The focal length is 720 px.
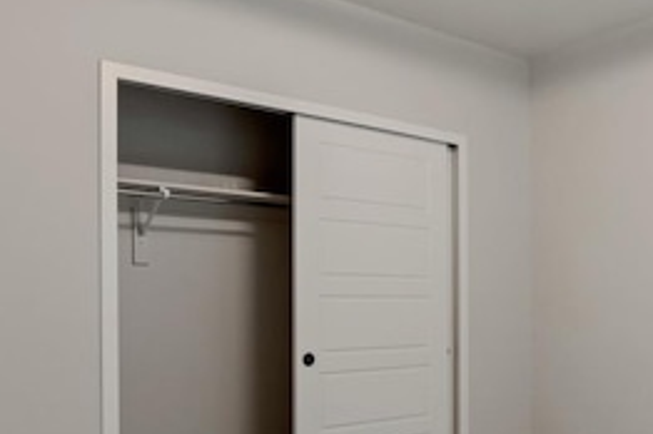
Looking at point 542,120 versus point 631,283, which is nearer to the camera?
point 631,283

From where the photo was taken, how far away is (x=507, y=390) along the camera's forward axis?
4.10 m

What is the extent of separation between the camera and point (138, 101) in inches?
157

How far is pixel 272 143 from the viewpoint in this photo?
434 centimetres

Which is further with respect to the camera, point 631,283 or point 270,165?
point 270,165

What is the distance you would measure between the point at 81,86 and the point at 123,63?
198 mm

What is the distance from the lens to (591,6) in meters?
3.59

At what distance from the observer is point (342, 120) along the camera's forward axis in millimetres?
3686

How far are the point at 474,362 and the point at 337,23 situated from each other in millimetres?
1955

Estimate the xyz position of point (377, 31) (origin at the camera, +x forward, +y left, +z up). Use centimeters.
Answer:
(384, -29, 94)

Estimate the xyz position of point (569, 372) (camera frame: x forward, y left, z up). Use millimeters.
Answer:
(3955, -1417, -903)

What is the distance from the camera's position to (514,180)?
4288 mm

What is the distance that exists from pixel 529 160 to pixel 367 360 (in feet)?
5.47

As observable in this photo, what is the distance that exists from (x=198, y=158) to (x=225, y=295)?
0.75 metres

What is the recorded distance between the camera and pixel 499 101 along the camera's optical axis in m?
4.28

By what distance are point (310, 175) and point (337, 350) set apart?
2.82 feet

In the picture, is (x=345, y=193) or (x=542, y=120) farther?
(x=542, y=120)

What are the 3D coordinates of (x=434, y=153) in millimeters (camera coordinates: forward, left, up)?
(4011, -620, 343)

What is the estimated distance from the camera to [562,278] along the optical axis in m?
4.06

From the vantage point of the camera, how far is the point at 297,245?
138 inches

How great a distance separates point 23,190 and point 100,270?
0.39m
